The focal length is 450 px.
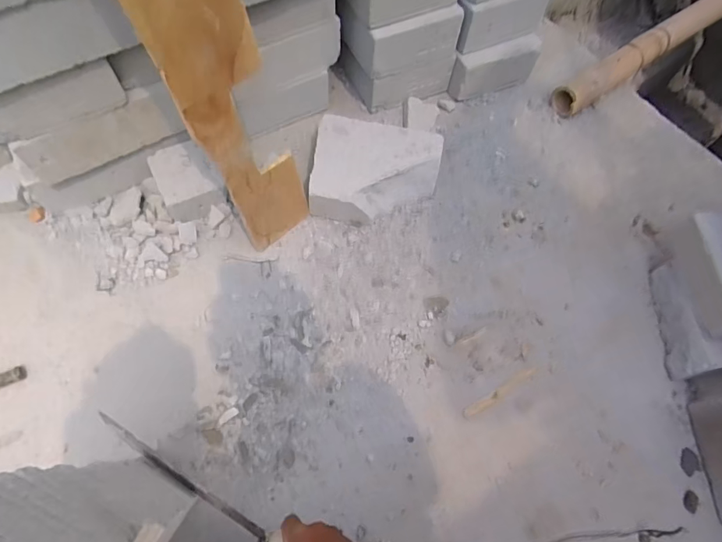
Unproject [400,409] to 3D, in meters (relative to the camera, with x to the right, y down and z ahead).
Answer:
(0.066, 0.231, 0.745)

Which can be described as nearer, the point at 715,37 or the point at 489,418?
the point at 489,418

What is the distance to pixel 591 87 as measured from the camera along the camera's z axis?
1.01 metres

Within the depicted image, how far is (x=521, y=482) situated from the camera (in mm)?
704

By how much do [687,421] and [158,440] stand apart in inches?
34.00

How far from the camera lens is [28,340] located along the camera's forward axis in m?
0.77

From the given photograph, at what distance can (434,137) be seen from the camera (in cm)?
91.0

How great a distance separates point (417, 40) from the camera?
2.977 ft

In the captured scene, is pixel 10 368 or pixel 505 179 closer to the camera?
pixel 10 368

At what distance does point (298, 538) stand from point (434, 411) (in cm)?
32.0

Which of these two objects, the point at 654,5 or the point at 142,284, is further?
the point at 654,5

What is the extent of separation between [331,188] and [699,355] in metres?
0.69

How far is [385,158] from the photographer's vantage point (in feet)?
2.90

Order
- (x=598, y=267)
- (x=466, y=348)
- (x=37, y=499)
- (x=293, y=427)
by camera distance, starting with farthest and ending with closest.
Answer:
(x=598, y=267), (x=466, y=348), (x=293, y=427), (x=37, y=499)

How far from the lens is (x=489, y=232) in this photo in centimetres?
90.5

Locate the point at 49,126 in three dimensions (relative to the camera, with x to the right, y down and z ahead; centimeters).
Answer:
(-49.3, -22.8, 70.8)

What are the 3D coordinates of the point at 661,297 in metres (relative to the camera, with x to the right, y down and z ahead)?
(0.552, 0.049, 0.824)

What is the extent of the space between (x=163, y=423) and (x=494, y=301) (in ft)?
1.98

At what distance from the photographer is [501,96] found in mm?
1071

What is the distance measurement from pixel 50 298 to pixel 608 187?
1.13m

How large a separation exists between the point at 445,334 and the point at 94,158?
27.65 inches

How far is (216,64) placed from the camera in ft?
1.86

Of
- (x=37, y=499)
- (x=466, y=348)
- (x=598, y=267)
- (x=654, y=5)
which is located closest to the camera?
(x=37, y=499)
